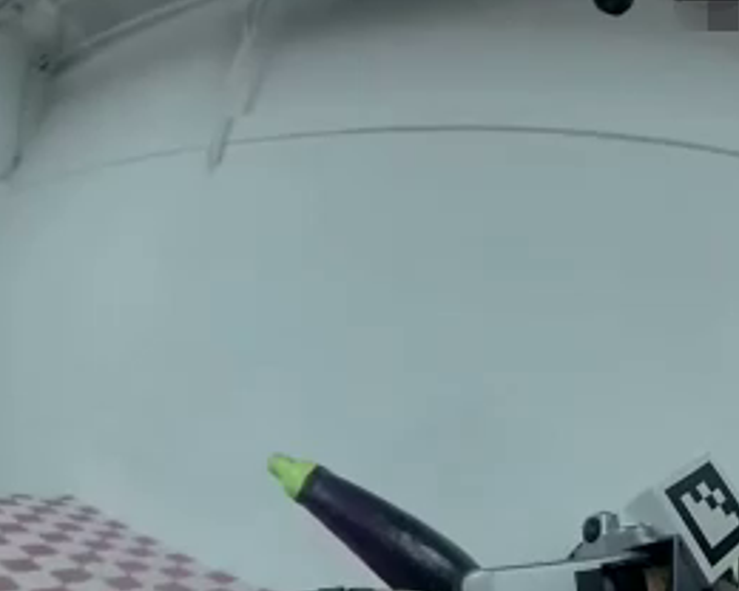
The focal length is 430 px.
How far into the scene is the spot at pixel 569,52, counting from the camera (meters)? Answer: Looks like 1.204 meters.
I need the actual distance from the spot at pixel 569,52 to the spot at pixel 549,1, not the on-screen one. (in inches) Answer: Estimated: 10.7 inches.
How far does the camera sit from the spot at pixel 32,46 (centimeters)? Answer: 182.7 centimeters.
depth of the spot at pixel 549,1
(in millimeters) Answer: The camera is 1302 millimeters from the spot at pixel 549,1.
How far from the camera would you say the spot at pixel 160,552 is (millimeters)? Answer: It's roughly 906 millimeters from the lens.
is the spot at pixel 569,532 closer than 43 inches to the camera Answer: Yes.
